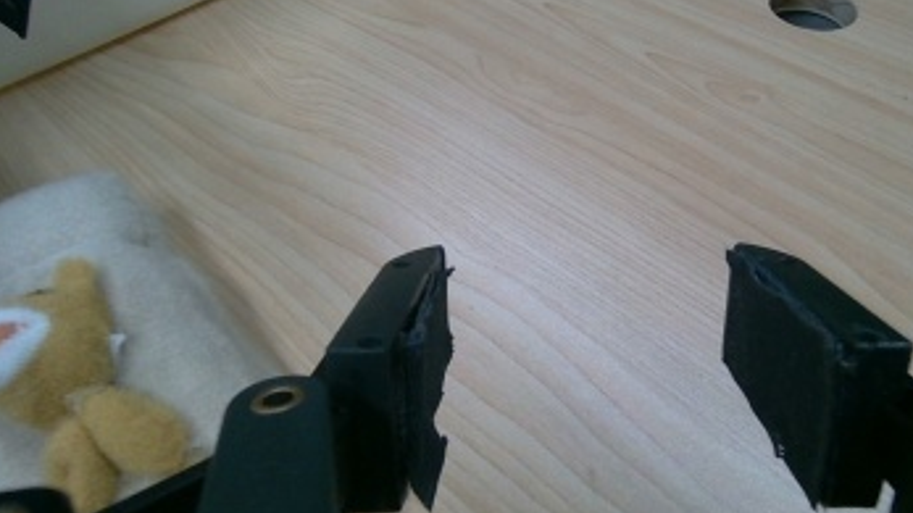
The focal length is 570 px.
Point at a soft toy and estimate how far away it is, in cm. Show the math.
Position in the image: (119, 435)
Opposite edges: (20, 299), (122, 471)
Size in pixels = sqrt((122 - 20)^2 + (471 - 299)^2) = 200 px
Actual size ≈ 5.6 cm
Distance = focal length * actual size / size in pixels = 570 * 5.6 / 200 = 16.0 cm
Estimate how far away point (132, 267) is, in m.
0.189
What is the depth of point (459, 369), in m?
0.206
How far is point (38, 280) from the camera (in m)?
0.182
